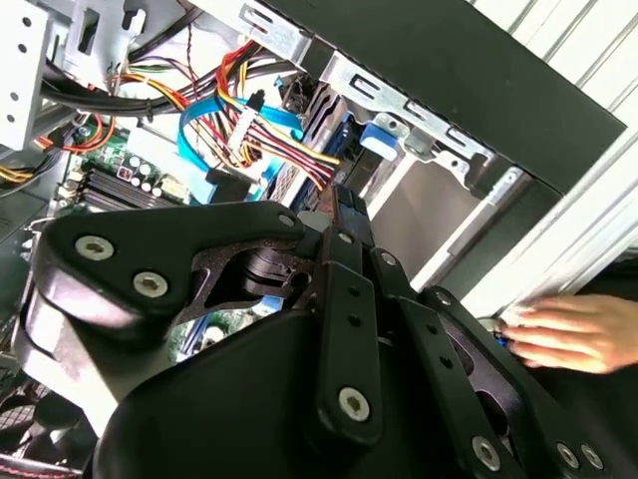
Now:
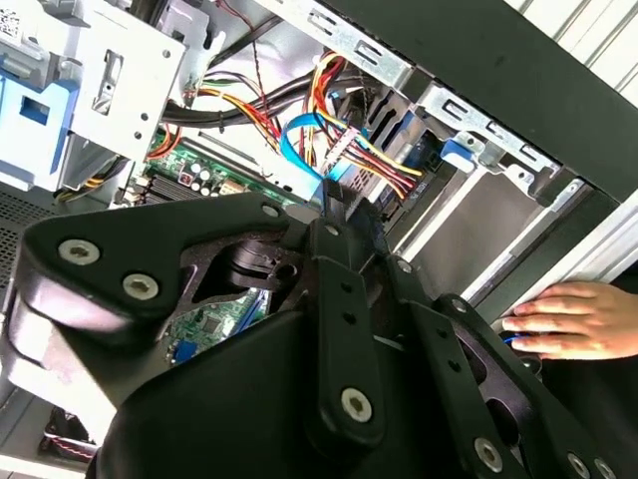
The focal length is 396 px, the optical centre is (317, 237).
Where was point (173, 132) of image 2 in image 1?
[107, 122]
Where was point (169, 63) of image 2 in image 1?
[33, 33]
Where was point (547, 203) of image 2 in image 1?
[482, 194]
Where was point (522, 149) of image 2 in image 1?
[448, 132]
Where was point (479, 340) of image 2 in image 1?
on the gripper
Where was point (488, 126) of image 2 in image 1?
[406, 105]
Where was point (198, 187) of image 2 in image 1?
[139, 182]
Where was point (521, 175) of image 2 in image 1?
[455, 163]
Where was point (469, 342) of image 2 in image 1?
on the gripper
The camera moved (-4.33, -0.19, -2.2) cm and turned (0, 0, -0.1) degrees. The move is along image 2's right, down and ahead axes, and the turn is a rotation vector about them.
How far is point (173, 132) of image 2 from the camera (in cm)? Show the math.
In image 1: (107, 122)
Lens distortion: small
Corrected for the turn = (107, 122) rotated by (0, 0, 0.1) degrees = (107, 122)
Disparity in x = 107 - 173 = -66 px
Pixels from centre = 107 - 317 = -210 px
Depth = (focal length × move right - pixels from centre × move ahead) / disparity = (396 × (-4.33) - (-210) × (-2.2)) / (-66) = (-1714.68 - 462) / (-66) = -2176.68 / (-66) = 33.0 cm
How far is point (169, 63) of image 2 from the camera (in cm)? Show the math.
In image 1: (33, 33)
Lens distortion: small
Corrected for the turn = (33, 33) rotated by (0, 0, 0.1) degrees = (33, 33)
Disparity in x = 33 - 169 = -136 px
Pixels from centre = 33 - 317 = -284 px
Depth = (focal length × move right - pixels from centre × move ahead) / disparity = (396 × (-4.33) - (-284) × (-2.2)) / (-136) = (-1714.68 - 624.8) / (-136) = -2339.48 / (-136) = 17.2 cm
